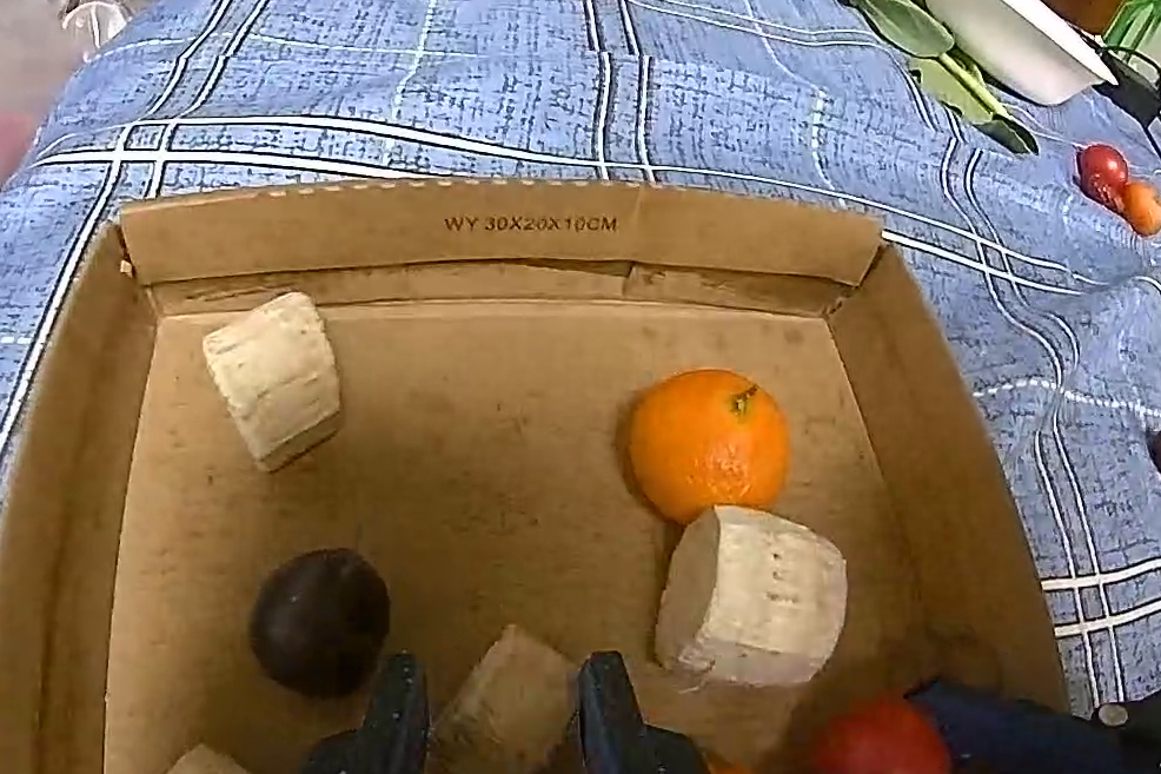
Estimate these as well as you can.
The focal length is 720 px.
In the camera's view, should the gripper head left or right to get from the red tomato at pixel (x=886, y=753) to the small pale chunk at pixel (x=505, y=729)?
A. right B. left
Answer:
B. left
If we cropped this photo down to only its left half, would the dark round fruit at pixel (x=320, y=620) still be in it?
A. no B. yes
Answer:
B. yes
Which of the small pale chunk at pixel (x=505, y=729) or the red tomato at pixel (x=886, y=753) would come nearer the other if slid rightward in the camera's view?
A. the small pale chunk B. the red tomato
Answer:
A. the small pale chunk
